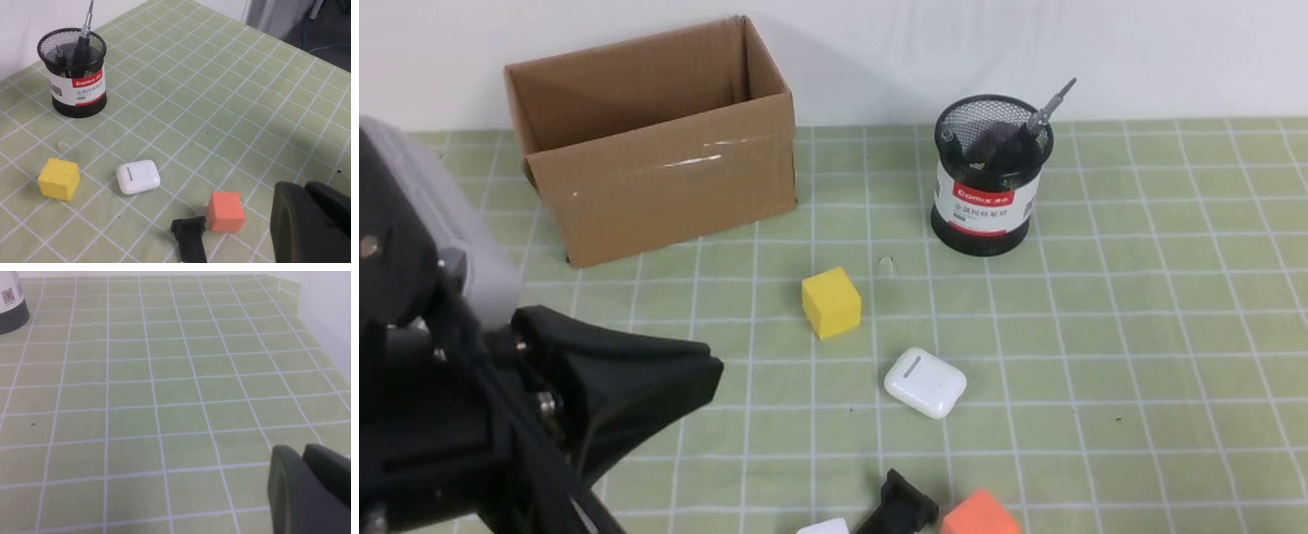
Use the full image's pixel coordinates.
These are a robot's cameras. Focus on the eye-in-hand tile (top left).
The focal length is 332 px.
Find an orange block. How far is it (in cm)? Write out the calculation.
Location: (225, 211)
Opposite edges: (226, 191), (226, 232)
Apparent span = 232 - 191 = 41 px
Actual span ≈ 5.0 cm
Distance from the camera = focal length · actual span / apparent span = 332 · 5.0 / 41 = 40.5 cm
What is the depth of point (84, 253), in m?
0.39
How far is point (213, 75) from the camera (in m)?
0.63
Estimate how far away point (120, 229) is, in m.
0.41
